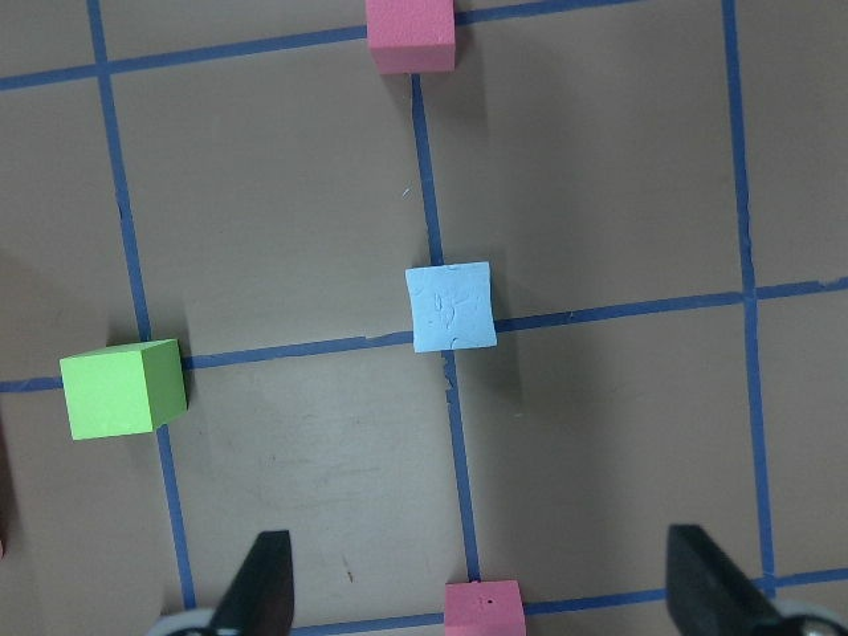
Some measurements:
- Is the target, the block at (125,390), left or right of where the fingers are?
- left
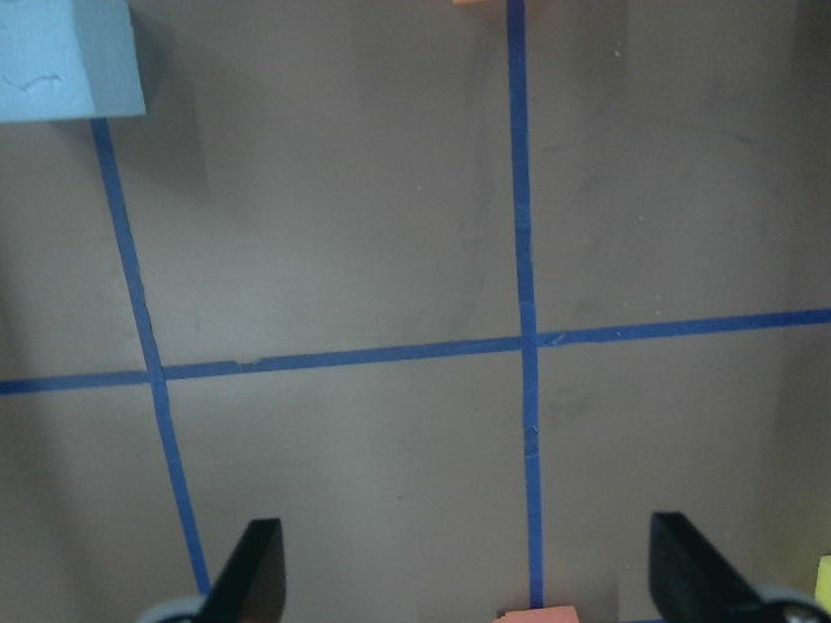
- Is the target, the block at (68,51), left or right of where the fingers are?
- left
